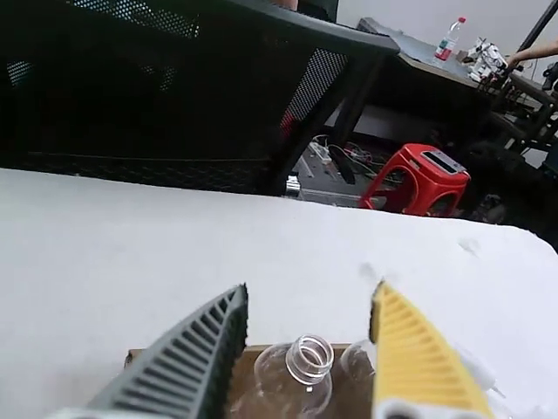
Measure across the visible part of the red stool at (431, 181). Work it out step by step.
Real span: about 33.5 cm
Opposite edges: (379, 174), (466, 186)
Span in pixels = sqrt((466 - 379)^2 + (186 - 174)^2) = 88 px
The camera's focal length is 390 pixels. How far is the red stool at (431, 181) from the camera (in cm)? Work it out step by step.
Distance from the camera = focal length * real span / span in pixels = 390 * 33.5 / 88 = 148.5 cm
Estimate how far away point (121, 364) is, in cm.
25.9
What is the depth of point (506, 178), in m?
1.590
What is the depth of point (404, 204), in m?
1.668
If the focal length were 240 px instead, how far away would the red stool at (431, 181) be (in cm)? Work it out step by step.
Distance from the camera = focal length * real span / span in pixels = 240 * 33.5 / 88 = 91.4 cm
